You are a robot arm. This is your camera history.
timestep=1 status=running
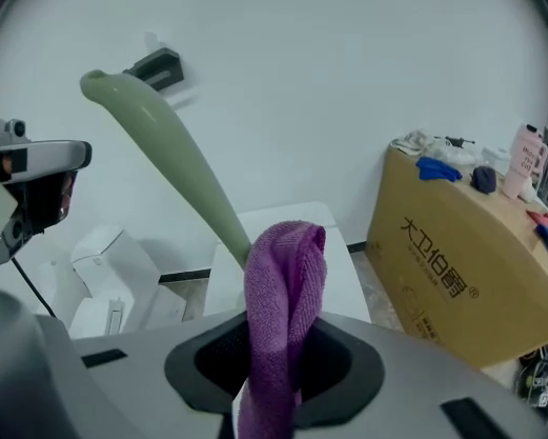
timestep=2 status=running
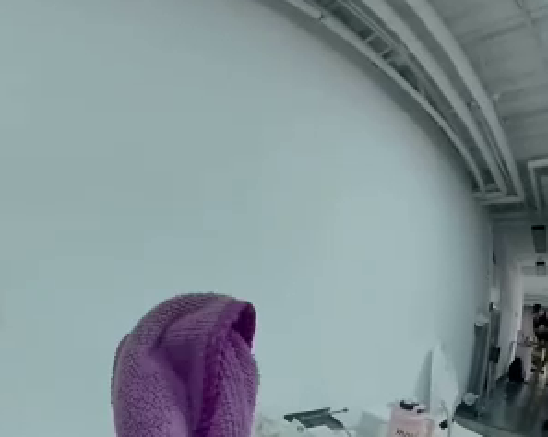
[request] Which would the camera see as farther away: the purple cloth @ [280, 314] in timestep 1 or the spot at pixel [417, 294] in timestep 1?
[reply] The spot at pixel [417, 294] in timestep 1
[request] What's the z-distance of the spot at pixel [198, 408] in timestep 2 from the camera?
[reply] 0.067m
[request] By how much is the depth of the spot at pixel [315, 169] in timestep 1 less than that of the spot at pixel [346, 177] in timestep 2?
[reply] 0.676m
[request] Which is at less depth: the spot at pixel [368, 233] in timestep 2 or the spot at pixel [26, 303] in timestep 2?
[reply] The spot at pixel [26, 303] in timestep 2
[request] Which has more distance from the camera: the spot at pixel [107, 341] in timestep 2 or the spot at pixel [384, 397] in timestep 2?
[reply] The spot at pixel [384, 397] in timestep 2
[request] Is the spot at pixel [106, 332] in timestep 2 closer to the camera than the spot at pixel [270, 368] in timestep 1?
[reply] No
